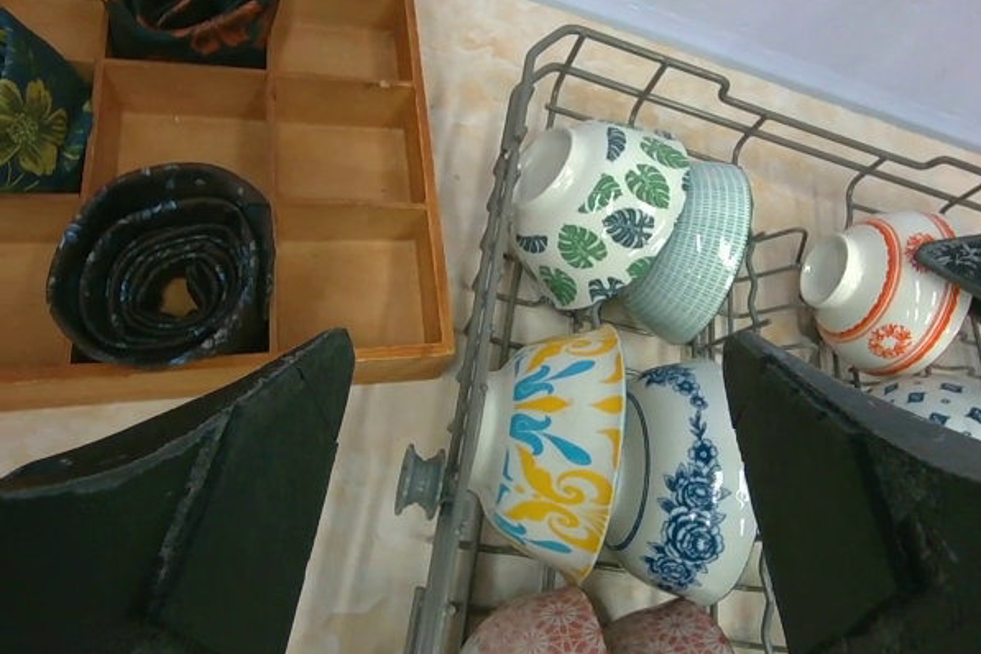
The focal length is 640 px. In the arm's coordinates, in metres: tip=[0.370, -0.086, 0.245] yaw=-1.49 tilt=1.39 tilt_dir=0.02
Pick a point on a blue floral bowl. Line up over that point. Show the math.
Blue floral bowl: at (681, 534)
Where the gripper would land: (437, 467)
Gap right in the image: about 0.103 m
Gap up in the image: about -0.023 m
Image right, in the arm's axes = (cos(yaw), sin(yaw)) = (cos(-1.49), sin(-1.49)) = (0.081, -0.997)
Image up, in the arm's axes = (-sin(yaw), cos(yaw)) = (0.997, 0.081)
Move = gap right * image right + gap up * image up = 0.103 * (0.081, -0.997) + (-0.023) * (0.997, 0.081) = (-0.015, -0.105) m
Goal = tip + move = (0.370, -0.086) + (-0.015, -0.105) = (0.355, -0.191) m
Distance to move = sqrt((-0.015)^2 + (-0.105)^2) = 0.106 m
Lined up already (within 0.02 m)? 0.106 >= 0.02, so no
